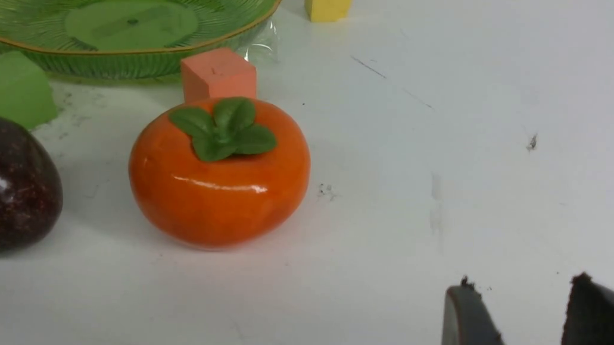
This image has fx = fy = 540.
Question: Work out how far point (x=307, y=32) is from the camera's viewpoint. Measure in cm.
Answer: Its depth is about 46.6cm.

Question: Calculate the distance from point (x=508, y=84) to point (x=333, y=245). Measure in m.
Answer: Close to 0.225m.

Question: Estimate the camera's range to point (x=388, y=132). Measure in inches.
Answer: Maybe 14.4in.

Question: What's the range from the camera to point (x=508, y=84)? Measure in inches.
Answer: Close to 16.6in.

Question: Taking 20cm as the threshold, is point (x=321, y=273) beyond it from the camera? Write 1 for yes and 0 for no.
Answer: 1

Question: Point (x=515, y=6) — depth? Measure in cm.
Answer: 53.1cm.

